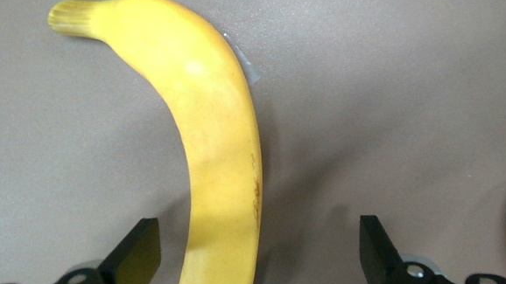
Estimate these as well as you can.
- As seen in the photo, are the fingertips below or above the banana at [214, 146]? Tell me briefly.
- In the photo, the fingertips are below the banana at [214, 146].
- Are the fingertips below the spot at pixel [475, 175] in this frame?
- Yes.
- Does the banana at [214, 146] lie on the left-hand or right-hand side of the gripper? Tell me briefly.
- Relative to the gripper, the banana at [214, 146] is on the left.
